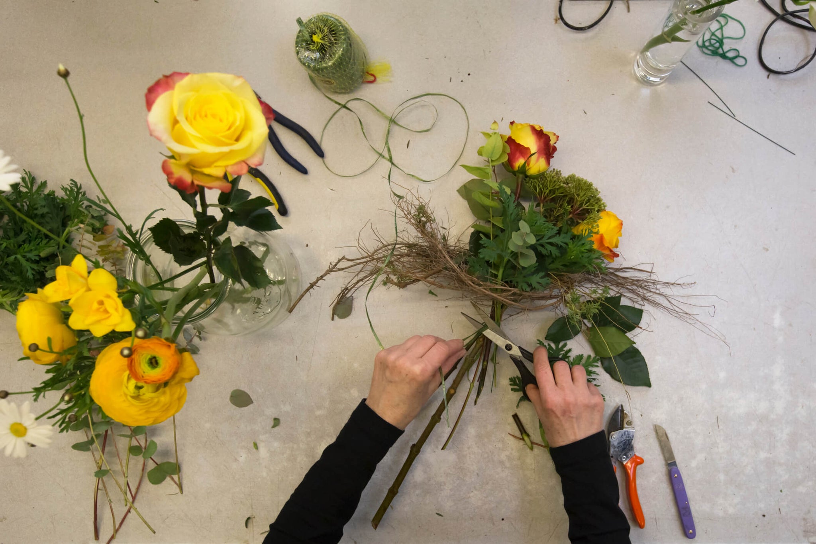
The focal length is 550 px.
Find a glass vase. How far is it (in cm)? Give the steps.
Pixel: (232, 293)
Edges: (127, 271), (299, 292)
Apparent size = √((299 − 127)² + (292 − 271)²) = 173 px
Physical size ≈ 24.2 cm
Distance = focal length × physical size / apparent size = 550 × 24.2 / 173 = 76.9 cm
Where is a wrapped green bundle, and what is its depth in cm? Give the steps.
Pixel: (331, 53)
Edges: (299, 17), (356, 88)
Apparent size = √((356 − 299)² + (88 − 17)²) = 91 px
Physical size ≈ 13.6 cm
Distance = focal length × physical size / apparent size = 550 × 13.6 / 91 = 82.2 cm
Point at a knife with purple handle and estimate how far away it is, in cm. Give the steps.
Pixel: (676, 484)
Edges: (658, 425), (693, 537)
Apparent size = √((693 − 658)² + (537 − 425)²) = 117 px
Physical size ≈ 18.2 cm
Distance = focal length × physical size / apparent size = 550 × 18.2 / 117 = 85.6 cm
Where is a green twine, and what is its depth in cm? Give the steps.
Pixel: (719, 39)
Edges: (711, 23), (740, 67)
Apparent size = √((740 − 711)² + (67 − 23)²) = 53 px
Physical size ≈ 8.4 cm
Distance = focal length × physical size / apparent size = 550 × 8.4 / 53 = 87.2 cm
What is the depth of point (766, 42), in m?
0.888
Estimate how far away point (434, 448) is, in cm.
86.9
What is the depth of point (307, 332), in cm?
88.8
